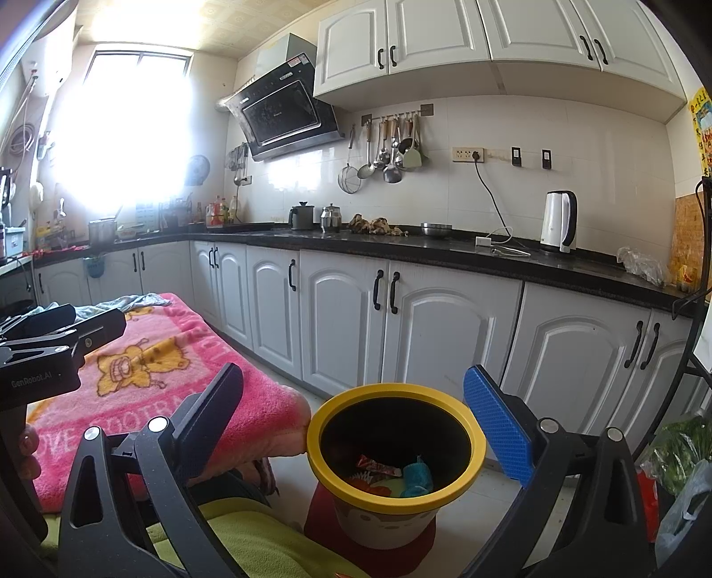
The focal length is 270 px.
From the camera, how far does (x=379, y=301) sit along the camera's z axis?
853 millimetres

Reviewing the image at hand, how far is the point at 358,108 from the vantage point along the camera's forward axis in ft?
4.31

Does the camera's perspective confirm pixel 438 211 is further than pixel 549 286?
Yes

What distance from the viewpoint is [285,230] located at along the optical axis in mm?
1549

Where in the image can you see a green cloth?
(249, 538)

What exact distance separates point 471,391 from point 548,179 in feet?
3.97

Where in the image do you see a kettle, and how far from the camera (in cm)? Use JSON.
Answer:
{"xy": [559, 222], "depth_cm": 74.7}

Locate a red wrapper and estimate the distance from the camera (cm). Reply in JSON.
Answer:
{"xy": [376, 467], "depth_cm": 47.0}

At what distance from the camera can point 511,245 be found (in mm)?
912

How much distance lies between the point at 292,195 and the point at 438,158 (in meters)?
1.04

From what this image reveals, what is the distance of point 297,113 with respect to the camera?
1400 millimetres

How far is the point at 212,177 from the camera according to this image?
7.212ft

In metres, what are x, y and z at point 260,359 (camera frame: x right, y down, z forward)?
(-0.527, 0.383, 1.453)

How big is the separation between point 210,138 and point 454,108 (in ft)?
7.32

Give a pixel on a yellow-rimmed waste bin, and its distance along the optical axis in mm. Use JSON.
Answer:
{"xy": [477, 450], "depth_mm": 316}

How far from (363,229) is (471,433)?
3.569ft

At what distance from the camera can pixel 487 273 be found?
632mm

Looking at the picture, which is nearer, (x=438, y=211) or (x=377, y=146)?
(x=438, y=211)

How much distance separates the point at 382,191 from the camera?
4.533ft

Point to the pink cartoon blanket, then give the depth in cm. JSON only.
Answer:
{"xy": [169, 355], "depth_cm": 44.1}

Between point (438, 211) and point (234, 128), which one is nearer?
point (438, 211)

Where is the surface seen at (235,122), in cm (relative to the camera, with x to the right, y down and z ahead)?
(-116.2, -166.5, 211.8)
